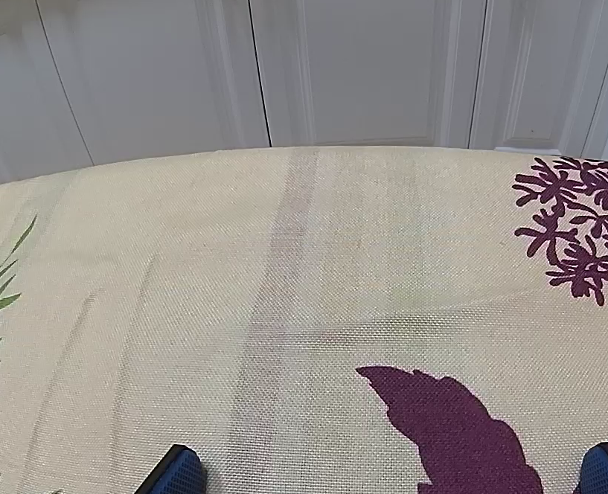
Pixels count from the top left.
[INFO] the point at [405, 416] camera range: 114 mm
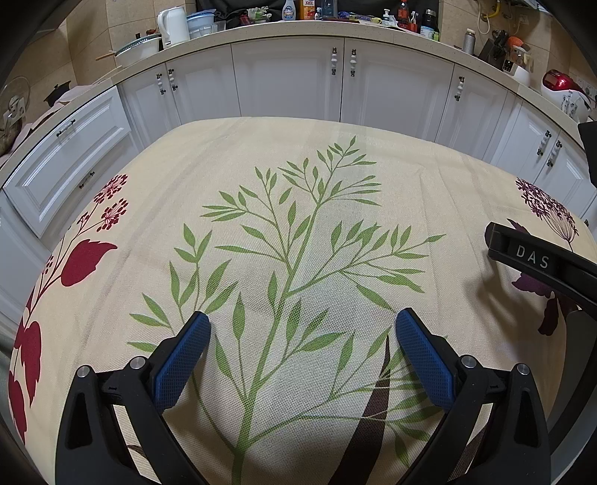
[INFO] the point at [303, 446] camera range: 76 mm
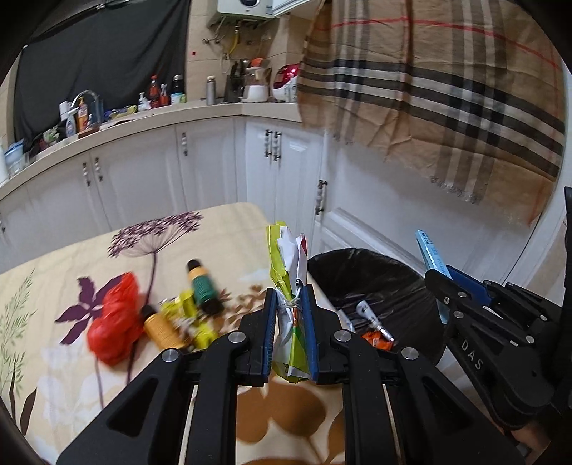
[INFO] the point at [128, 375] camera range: 130 mm
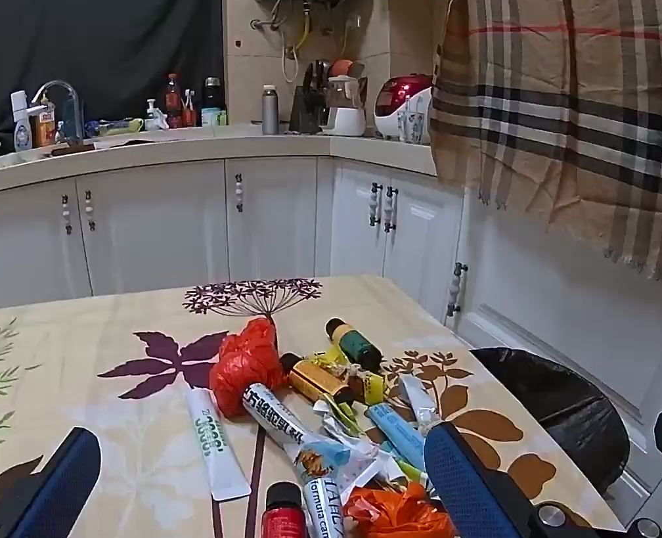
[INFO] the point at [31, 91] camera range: 1236 mm
